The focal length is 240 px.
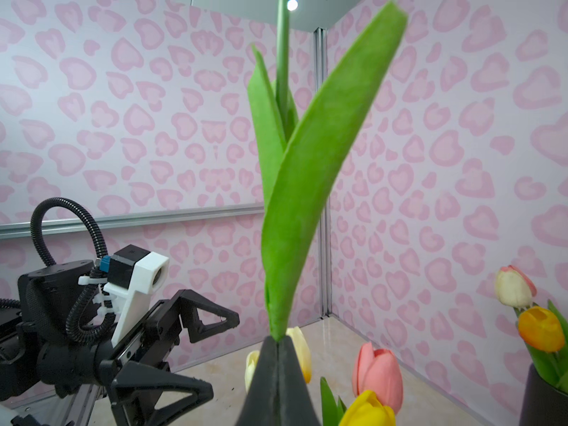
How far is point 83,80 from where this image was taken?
56.9cm

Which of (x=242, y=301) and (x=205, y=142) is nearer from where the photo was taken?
(x=205, y=142)

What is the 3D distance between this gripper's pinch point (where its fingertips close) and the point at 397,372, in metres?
0.136

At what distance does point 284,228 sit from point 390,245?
667 millimetres

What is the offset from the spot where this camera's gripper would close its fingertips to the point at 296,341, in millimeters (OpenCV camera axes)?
(15, 52, 110)

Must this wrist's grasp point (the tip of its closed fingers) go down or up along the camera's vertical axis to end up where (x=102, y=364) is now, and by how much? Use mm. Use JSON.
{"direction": "down", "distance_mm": 76}

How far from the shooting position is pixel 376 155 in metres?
0.697

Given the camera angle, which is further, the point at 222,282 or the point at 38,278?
the point at 222,282

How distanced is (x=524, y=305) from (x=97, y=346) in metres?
0.505

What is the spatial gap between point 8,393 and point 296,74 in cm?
91.7

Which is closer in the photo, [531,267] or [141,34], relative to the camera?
[531,267]

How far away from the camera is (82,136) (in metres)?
0.574

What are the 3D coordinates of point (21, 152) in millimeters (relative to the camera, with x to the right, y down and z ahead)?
(-600, -130, 526)

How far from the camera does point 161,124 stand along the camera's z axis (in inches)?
25.67

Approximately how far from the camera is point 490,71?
0.461m

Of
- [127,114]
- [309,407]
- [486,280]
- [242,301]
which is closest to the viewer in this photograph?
[309,407]

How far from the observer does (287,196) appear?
7.6 centimetres

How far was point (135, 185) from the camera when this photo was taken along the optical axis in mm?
632

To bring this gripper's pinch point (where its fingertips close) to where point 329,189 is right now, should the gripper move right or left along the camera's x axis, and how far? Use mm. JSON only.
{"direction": "right", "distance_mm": 19}

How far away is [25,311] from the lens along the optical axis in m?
0.246

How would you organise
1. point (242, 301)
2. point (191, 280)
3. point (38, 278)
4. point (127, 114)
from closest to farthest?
point (38, 278) → point (127, 114) → point (191, 280) → point (242, 301)

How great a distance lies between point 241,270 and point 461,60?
2.444 feet

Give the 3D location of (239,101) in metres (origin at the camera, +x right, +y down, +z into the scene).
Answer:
(-0.141, -0.327, 0.746)

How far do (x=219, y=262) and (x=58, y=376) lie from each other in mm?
511

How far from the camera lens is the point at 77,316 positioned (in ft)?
0.756

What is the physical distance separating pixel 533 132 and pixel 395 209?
0.952ft

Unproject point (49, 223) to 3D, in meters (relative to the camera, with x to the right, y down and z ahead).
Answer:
(-0.547, 0.022, 0.537)
